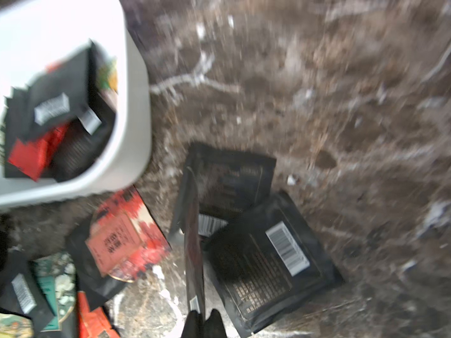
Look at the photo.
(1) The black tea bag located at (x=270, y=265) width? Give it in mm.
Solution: around 88 millimetres
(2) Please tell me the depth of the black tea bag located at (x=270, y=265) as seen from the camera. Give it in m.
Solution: around 0.171 metres
